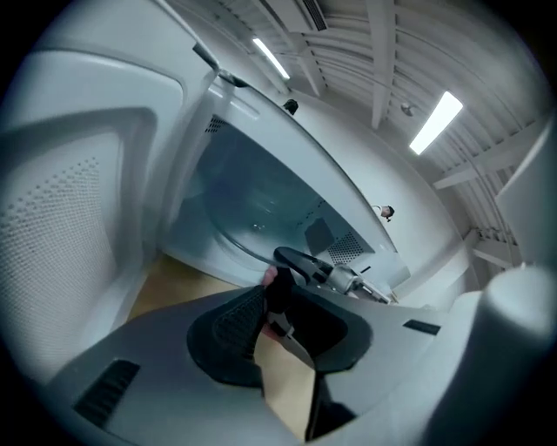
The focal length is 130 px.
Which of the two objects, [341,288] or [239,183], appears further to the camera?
[239,183]

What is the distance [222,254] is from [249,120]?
20.6 cm

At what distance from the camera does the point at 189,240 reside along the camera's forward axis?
186 mm

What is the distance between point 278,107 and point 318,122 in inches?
141.71

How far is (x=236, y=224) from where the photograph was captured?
298mm

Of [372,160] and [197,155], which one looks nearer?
[197,155]

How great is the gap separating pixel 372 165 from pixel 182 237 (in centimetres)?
311.2

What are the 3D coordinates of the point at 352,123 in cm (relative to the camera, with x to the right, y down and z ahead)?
(160.4, -220.7, 225.6)

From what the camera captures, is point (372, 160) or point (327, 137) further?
point (327, 137)

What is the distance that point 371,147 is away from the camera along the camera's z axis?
84.82 inches

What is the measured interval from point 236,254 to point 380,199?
290.3cm

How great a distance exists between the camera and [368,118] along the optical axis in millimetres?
2038

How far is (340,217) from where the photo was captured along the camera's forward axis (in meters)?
0.30

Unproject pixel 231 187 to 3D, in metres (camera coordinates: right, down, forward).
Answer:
(-0.143, -0.106, 0.371)

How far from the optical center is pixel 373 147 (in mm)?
2125

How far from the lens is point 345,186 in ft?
0.39

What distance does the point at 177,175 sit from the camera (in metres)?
0.10

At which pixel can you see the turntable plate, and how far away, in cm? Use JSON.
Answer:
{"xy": [260, 201], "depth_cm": 41.6}
